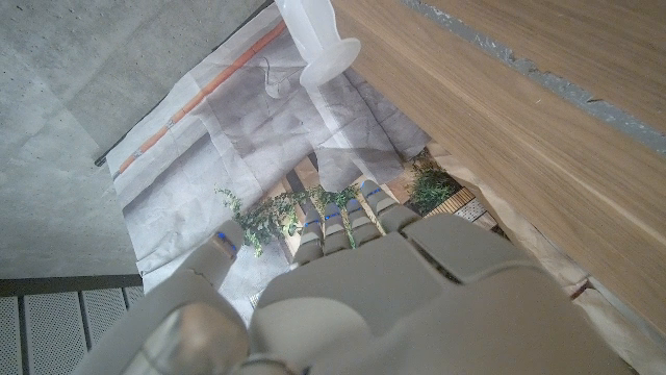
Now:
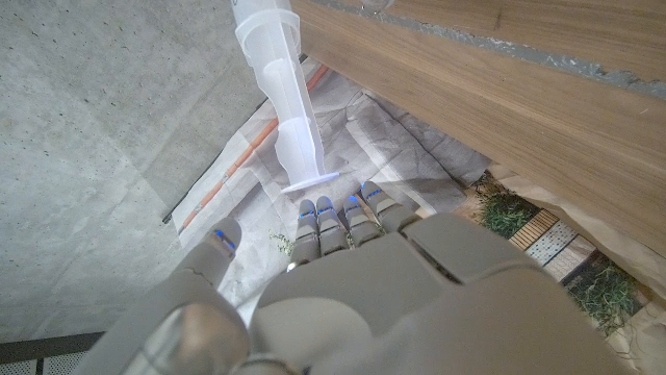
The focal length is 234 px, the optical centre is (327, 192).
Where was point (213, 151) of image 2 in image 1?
[159, 92]
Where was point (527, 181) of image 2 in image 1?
[456, 161]
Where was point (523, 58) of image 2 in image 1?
[458, 34]
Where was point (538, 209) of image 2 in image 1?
[460, 187]
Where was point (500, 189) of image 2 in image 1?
[433, 165]
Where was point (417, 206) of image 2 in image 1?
[360, 173]
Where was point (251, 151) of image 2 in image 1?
[202, 98]
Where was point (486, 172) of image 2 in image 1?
[425, 149]
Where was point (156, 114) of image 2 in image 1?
[82, 32]
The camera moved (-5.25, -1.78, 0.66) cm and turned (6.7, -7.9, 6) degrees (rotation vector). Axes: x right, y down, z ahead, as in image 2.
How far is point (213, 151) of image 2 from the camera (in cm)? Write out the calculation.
In image 1: (159, 92)
Lens distortion: small, but non-square pixels can throw off triangulation
Depth by eye: about 96.8 cm
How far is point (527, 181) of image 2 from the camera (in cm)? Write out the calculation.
In image 1: (456, 161)
Lens distortion: small
With the camera's turn undone = (456, 161) rotated by (-6.7, 7.9, -6) degrees = (497, 171)
Disparity in x = 497 - 527 = -30 px
Pixels from centre = 497 - 327 = 170 px
Depth = (focal length * move right - pixels from centre * move ahead) / disparity = (234 * (-5.25) - 170 * 0.66) / (-30) = (-1228.5 - 112.2) / (-30) = -1340.7 / (-30) = 44.7 cm
